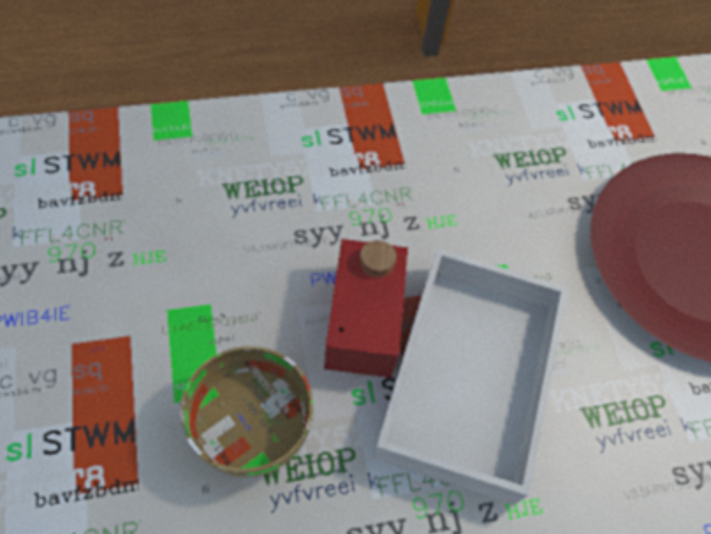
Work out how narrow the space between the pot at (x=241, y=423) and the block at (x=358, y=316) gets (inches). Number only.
1.0
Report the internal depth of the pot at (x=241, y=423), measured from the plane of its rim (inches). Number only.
1.4
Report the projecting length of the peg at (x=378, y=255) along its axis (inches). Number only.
0.5
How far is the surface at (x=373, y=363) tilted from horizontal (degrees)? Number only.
90
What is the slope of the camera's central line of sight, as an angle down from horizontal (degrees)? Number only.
60
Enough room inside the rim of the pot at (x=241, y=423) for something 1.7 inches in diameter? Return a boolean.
True
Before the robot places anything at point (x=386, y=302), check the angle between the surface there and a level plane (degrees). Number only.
0
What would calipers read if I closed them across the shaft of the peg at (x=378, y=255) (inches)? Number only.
1.1
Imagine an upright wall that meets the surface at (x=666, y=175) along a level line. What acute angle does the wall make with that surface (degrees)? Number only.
74
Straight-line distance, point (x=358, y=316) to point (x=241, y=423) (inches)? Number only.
5.0
